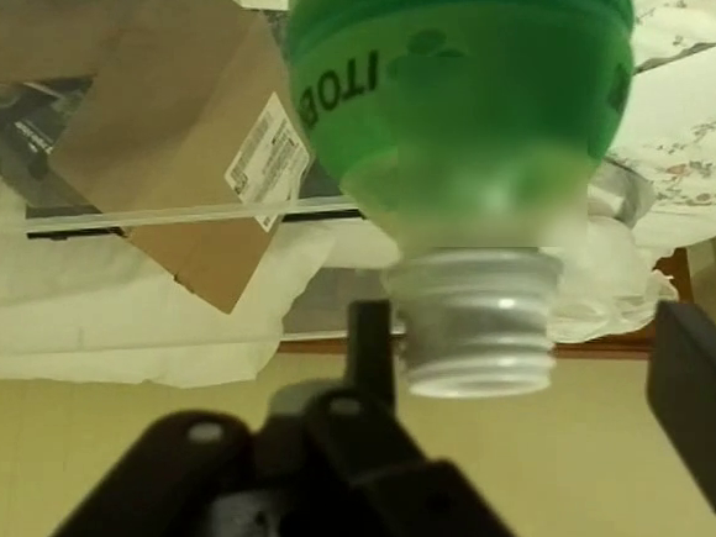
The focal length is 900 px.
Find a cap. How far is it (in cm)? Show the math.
Position in the image: (477, 321)
Endpoints: (472, 248), (472, 398)
Span in the image = 398 - 248 = 150 px
True span ≈ 2.6 cm
Distance from the camera = focal length * true span / span in the image = 900 * 2.6 / 150 = 15.6 cm
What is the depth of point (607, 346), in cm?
179.3
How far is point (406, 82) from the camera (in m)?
0.15
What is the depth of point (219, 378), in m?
1.36
